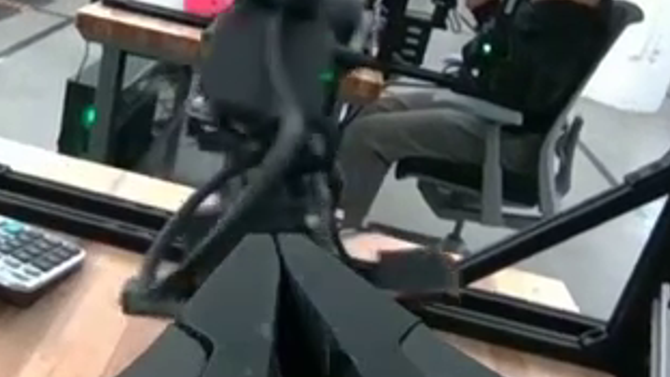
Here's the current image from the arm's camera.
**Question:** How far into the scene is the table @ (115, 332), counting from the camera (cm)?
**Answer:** Around 60.3 cm.

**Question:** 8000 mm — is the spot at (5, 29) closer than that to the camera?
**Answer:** Yes.

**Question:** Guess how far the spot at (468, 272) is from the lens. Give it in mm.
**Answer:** Around 735 mm.

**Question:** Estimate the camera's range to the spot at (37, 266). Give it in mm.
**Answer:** Around 621 mm.

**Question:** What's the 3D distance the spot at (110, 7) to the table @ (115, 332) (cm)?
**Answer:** Around 139.8 cm.

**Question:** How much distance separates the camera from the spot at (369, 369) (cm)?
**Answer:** Around 6.7 cm.

